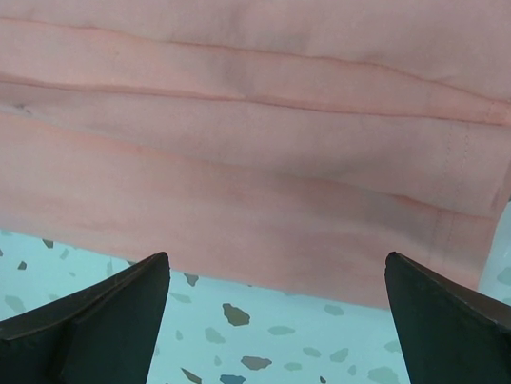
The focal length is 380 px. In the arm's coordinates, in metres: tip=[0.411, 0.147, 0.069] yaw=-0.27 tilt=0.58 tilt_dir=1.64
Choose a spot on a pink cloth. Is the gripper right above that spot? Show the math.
Pink cloth: at (279, 134)
Where the gripper would land: (299, 216)
Gap right in the image ≈ -0.011 m
Gap up in the image ≈ 0.043 m
Image right, in the arm's axes = (cos(yaw), sin(yaw)) = (cos(-0.27), sin(-0.27)) = (0.964, -0.267)
Image up, in the arm's axes = (-sin(yaw), cos(yaw)) = (0.267, 0.964)
Move = gap right × image right + gap up × image up = -0.011 × (0.964, -0.267) + 0.043 × (0.267, 0.964) = (0.001, 0.044) m
Goal = tip + move = (0.411, 0.147) + (0.001, 0.044) = (0.412, 0.191) m
Length of the move = √(0.001² + 0.044²) = 0.044 m
Lined up (within 0.02 m)? 0.044 ≥ 0.02, so no
